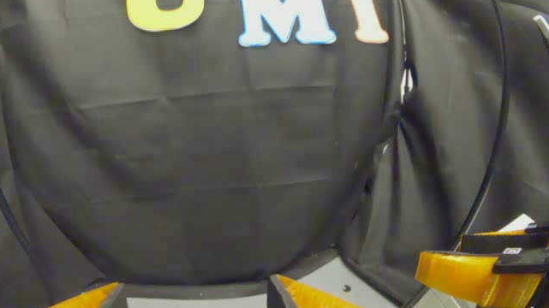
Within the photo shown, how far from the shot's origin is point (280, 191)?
647 mm

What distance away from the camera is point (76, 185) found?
1.636 feet

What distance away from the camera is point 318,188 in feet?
2.211

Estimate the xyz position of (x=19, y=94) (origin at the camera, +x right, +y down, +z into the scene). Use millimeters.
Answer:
(-541, -155, 392)

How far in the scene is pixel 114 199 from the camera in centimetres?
53.8

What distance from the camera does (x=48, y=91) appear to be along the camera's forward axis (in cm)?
42.3

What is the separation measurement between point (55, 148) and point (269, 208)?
0.530m

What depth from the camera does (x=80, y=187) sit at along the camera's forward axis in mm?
503

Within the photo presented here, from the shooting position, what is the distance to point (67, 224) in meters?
0.525

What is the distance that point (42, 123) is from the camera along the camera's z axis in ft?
1.421

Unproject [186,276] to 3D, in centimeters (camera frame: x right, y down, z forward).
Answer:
(-22.8, 39.9, 68.1)

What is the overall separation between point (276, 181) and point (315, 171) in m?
0.100

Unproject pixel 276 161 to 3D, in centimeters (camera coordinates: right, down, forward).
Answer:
(0.5, 1.8, 61.5)

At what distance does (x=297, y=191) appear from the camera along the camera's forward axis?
2.164 ft
